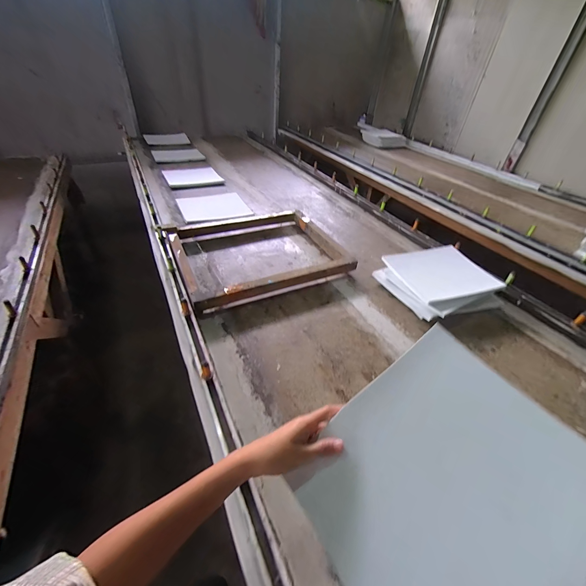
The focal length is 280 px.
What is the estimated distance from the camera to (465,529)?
28.6 cm

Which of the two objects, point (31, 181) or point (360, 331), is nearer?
point (360, 331)

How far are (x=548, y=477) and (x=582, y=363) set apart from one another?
61.2 cm

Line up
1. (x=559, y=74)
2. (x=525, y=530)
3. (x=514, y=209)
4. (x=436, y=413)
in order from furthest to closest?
(x=559, y=74), (x=514, y=209), (x=436, y=413), (x=525, y=530)

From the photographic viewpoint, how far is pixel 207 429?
0.495 meters

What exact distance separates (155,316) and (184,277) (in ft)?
3.326

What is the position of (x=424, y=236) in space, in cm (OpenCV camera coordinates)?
(50.1, -21.6, 108.3)

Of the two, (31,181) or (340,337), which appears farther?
(31,181)

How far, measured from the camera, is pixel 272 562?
361 mm

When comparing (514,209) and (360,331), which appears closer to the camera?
(360,331)

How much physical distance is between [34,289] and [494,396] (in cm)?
112.3

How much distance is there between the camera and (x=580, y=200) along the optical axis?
1588mm

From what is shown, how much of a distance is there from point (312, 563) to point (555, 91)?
2.769 meters

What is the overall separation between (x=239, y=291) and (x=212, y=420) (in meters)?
0.334

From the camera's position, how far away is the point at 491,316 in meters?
0.799

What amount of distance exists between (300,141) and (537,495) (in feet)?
7.694

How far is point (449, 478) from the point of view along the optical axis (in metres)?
0.311

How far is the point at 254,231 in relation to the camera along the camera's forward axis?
3.585 feet

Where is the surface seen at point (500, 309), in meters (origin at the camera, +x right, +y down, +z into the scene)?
(0.602, 0.049, 0.823)

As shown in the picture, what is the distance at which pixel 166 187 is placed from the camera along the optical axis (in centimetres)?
140.7

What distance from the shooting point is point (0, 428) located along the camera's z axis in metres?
0.556

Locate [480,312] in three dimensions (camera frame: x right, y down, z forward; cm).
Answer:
(53.4, 5.5, 80.9)

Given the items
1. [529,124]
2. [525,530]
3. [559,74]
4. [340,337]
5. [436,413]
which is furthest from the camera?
[529,124]
